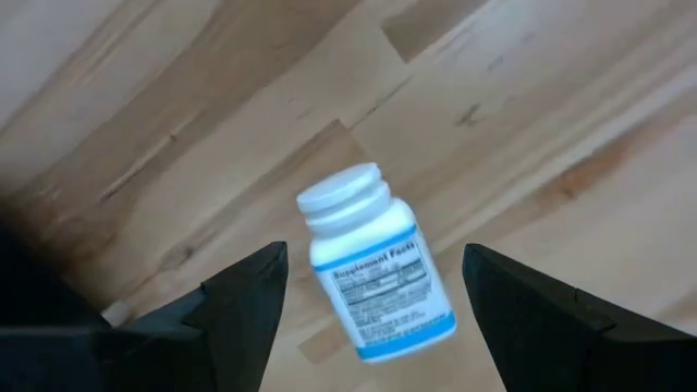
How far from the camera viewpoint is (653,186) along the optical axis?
0.594 ft

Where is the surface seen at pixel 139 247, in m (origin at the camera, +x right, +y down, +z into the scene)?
(-0.117, 0.027, 0.195)

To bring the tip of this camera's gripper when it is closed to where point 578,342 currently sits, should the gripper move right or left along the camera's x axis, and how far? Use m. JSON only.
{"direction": "right", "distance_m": 0.030}

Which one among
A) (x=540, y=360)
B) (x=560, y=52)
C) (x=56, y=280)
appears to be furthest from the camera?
(x=56, y=280)

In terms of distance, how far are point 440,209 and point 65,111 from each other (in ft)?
0.647

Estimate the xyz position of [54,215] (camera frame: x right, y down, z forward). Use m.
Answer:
(-0.161, 0.009, 0.190)

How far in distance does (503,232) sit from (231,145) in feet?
0.493

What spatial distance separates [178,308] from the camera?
65mm

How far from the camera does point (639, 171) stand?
0.588ft

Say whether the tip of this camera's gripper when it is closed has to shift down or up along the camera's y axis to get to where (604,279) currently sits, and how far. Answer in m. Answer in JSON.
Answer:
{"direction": "down", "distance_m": 0.026}

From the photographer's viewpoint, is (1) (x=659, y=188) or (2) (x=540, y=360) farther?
(1) (x=659, y=188)

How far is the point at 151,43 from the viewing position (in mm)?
166

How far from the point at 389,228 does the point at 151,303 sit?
15.9 cm

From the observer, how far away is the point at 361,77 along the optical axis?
0.169 meters

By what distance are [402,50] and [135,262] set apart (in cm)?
18.3

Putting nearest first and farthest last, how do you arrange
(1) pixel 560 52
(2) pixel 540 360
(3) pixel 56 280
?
(2) pixel 540 360, (1) pixel 560 52, (3) pixel 56 280

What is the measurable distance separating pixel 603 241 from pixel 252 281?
0.195 metres

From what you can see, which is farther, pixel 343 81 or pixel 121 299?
pixel 121 299

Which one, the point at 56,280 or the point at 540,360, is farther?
the point at 56,280

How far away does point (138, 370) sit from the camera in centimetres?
4.1

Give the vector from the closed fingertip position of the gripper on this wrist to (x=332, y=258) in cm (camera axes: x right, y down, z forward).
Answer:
(-1.7, 0.3, 2.0)

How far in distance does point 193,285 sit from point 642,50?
0.259m

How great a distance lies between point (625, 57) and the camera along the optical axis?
16.5 centimetres

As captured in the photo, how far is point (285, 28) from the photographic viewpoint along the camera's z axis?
164mm

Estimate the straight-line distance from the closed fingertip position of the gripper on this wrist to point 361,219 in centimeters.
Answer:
2.4

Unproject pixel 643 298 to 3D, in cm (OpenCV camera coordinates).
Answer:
(16.6, 5.7, 19.8)

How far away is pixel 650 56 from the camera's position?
0.540ft
